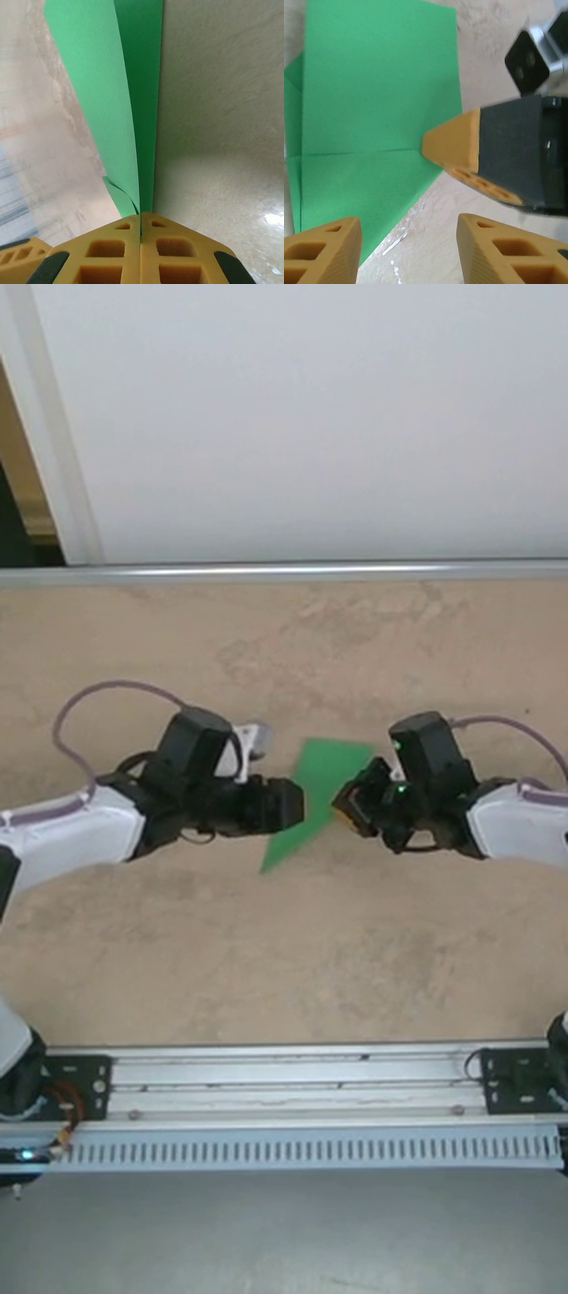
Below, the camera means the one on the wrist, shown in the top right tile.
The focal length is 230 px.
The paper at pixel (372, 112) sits 7.3 cm from the gripper's fingertips.
